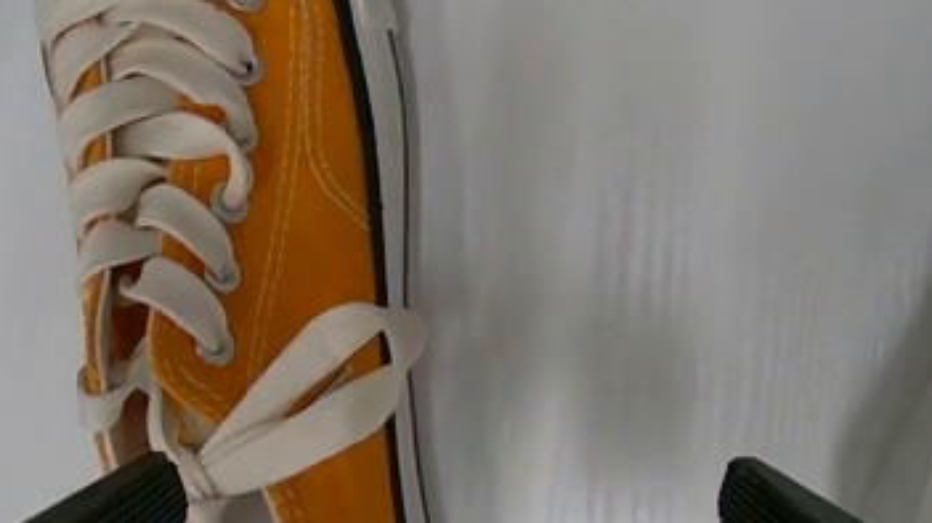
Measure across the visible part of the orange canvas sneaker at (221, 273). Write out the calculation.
Real size ≈ 7.7 cm
Edge pixels: (79, 290), (404, 253)
Apparent size = √((404 − 79)² + (290 − 253)²) = 327 px
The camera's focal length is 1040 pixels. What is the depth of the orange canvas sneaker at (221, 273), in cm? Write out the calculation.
Depth = focal length × real size ÷ apparent size = 1040 × 7.7 ÷ 327 = 24.5 cm
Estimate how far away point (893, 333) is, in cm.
25.0
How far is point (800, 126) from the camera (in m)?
0.251
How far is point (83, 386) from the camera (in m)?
0.215
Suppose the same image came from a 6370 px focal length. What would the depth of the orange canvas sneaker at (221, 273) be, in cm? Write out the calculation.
Depth = focal length × real size ÷ apparent size = 6370 × 7.7 ÷ 327 = 150.0 cm
